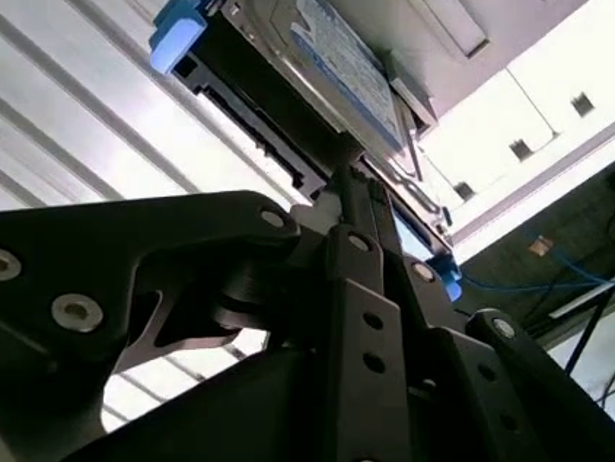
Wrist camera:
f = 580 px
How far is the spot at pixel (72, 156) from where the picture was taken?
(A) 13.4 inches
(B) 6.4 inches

A

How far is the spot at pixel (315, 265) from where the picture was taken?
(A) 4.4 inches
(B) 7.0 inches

A

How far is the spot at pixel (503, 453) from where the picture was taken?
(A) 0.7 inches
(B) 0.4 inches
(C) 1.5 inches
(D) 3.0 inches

D

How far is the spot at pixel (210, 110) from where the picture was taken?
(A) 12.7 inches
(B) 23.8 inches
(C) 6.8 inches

A

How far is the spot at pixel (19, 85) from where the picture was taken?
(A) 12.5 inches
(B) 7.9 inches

A

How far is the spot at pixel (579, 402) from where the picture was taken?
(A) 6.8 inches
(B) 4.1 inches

B

